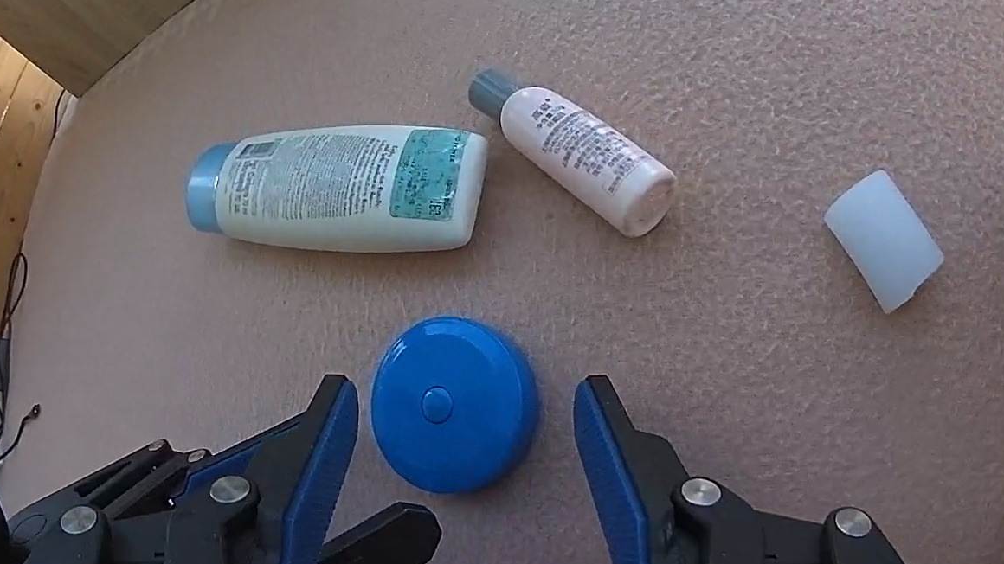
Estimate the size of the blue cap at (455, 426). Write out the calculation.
Actual size ~ 4.8 cm
Endpoints: (455, 317), (455, 492)
Size in pixels = 492 - 317 = 175 px
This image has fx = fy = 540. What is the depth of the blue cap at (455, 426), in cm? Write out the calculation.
Distance = focal length * actual size / size in pixels = 540 * 4.8 / 175 = 14.8 cm
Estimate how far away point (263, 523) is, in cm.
7.1
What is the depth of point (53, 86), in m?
0.581
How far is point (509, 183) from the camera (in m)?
0.166
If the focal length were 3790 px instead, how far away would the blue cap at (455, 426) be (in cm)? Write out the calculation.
Distance = focal length * actual size / size in pixels = 3790 * 4.8 / 175 = 104.0 cm
